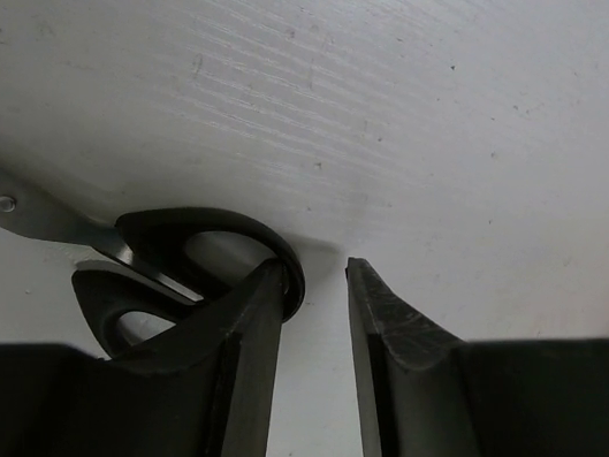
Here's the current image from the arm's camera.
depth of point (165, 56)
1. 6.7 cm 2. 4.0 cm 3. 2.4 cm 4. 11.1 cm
4
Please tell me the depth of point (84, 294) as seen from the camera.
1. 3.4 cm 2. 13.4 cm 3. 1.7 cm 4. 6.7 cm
2
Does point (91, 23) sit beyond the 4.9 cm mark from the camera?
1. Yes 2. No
1
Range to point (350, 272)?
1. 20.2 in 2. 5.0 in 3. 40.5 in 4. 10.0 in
2
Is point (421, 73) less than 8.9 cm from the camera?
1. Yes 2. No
2
